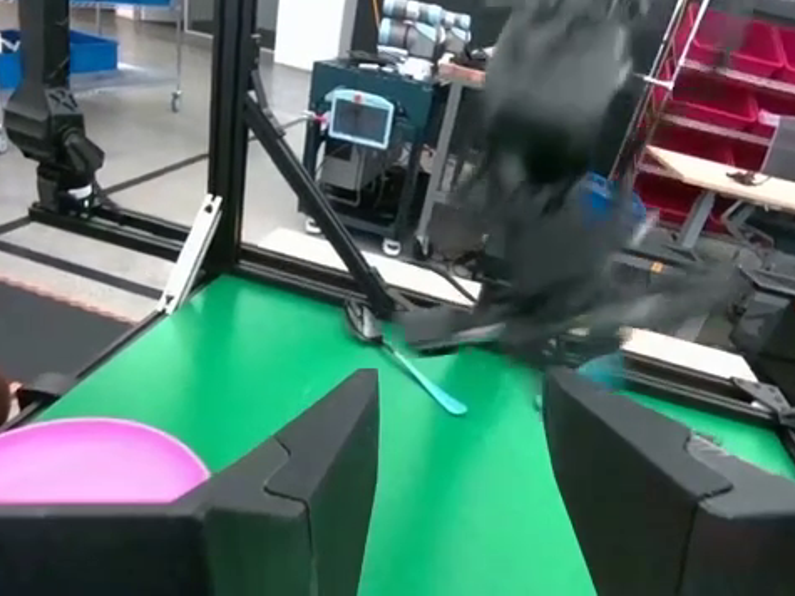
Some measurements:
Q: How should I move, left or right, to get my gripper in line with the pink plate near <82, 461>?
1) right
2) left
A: 2)
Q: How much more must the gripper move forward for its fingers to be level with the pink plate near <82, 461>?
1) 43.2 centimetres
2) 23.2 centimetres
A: 2)
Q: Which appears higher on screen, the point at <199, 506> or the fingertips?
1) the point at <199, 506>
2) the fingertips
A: 2)
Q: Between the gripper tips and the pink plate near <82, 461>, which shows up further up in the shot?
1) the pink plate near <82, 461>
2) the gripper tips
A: 2)
